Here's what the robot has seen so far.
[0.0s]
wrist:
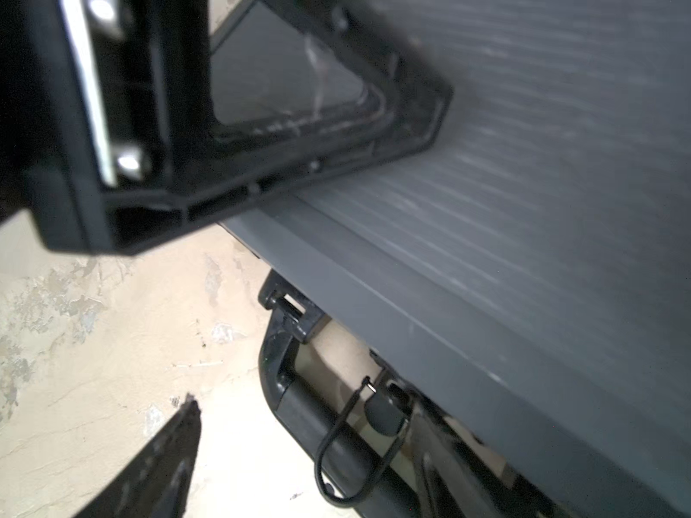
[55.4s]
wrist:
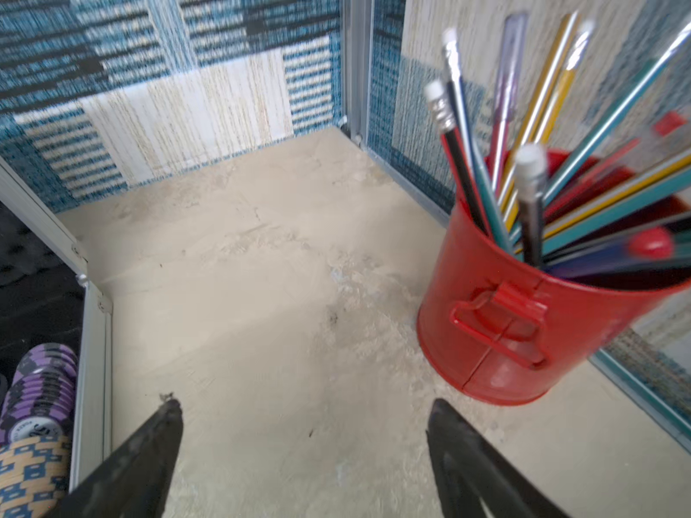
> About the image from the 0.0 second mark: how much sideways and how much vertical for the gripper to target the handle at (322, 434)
Right: 0.7cm, down: 4.4cm
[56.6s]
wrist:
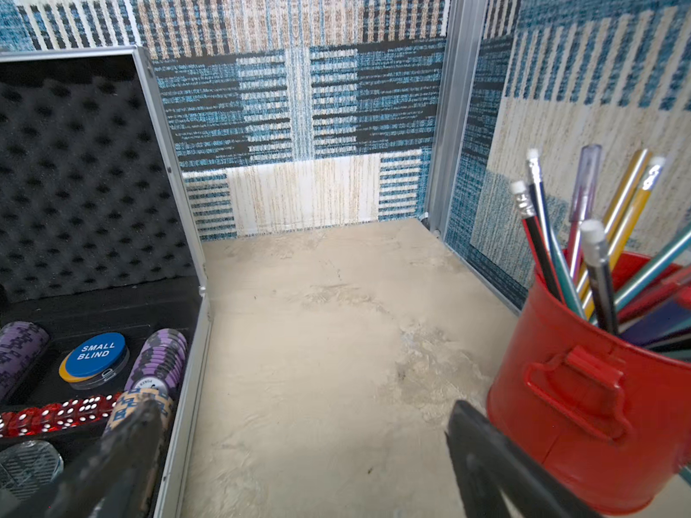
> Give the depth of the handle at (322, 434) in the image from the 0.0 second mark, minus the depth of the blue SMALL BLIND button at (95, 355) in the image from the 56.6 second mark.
-13.5cm
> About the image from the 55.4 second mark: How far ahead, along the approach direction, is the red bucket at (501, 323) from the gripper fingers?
4.9cm
